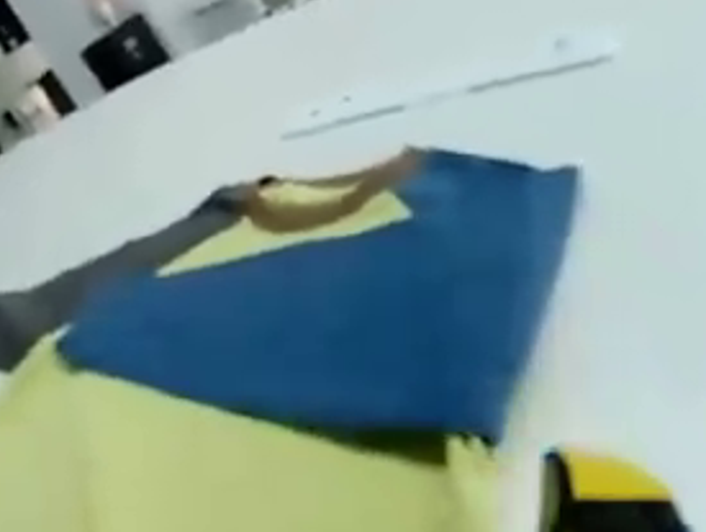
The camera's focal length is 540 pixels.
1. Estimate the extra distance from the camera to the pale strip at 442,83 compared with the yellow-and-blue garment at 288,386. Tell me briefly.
Roughly 0.193 m farther from the camera.
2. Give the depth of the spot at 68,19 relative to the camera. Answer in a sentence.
It's 2.511 m away.
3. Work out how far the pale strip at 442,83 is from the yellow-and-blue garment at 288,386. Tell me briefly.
0.295 m
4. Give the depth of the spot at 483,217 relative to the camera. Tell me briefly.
About 0.266 m from the camera.
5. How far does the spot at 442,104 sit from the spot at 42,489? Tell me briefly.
Roughly 0.369 m.
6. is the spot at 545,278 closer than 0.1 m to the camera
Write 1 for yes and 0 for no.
0
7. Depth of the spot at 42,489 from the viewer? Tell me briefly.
Estimated at 0.229 m.
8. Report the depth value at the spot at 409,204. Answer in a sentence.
Its depth is about 0.302 m.
